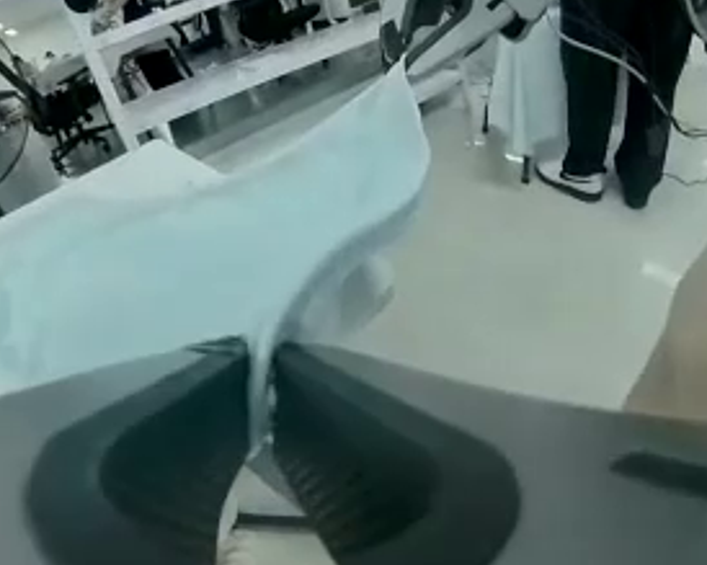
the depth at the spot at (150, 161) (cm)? 63.7 cm
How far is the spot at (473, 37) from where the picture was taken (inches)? 9.9 in
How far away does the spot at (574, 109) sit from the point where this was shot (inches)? 49.1 in
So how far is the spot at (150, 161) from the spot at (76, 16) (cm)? 90.4 cm
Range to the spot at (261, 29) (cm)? 244.2 cm
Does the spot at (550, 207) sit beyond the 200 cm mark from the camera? no
